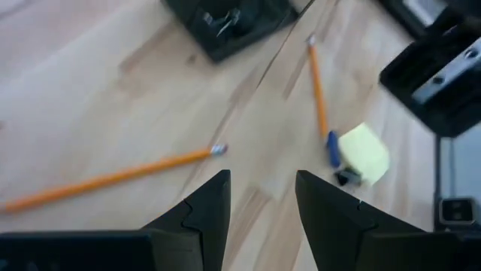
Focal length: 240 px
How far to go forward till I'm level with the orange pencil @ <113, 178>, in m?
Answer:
That'd be 0.08 m.
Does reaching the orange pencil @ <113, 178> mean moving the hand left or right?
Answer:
I'd say left.
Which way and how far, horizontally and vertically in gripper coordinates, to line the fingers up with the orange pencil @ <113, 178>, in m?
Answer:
It's 0.12 m left and 0.05 m down in the gripper's frame.
